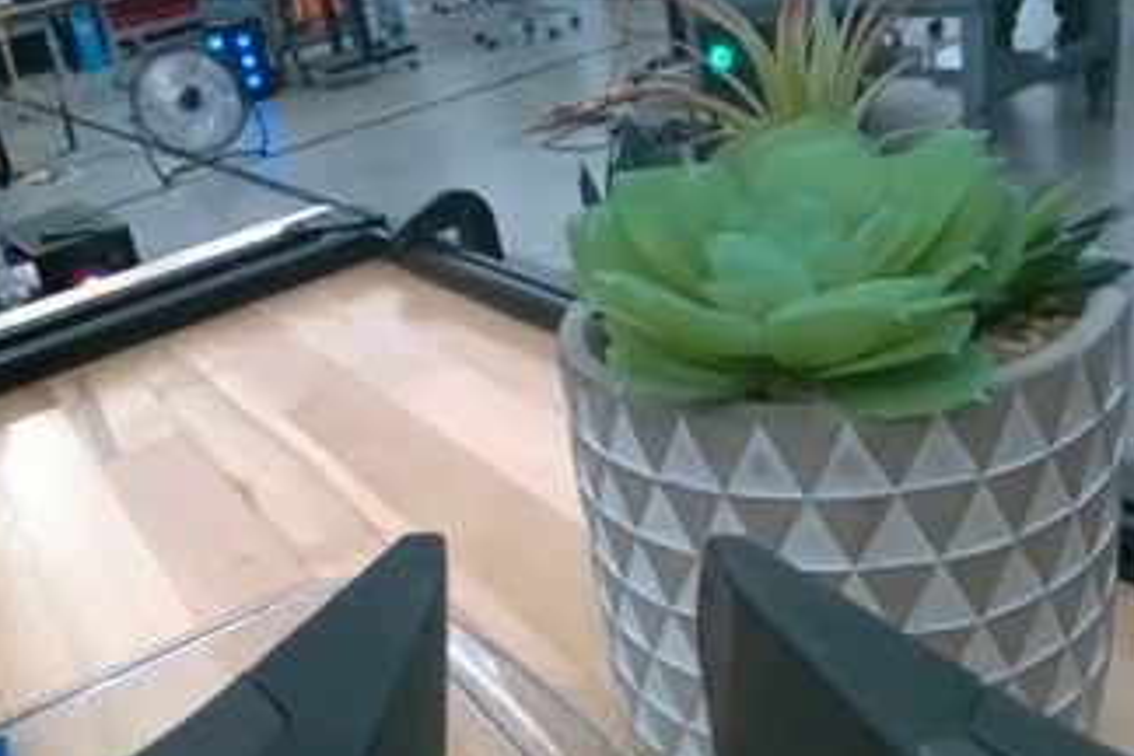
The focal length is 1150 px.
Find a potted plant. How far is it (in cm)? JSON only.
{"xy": [841, 334], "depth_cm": 21.1}
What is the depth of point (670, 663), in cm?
27.7
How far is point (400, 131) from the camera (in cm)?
382.0
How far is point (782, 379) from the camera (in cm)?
23.2
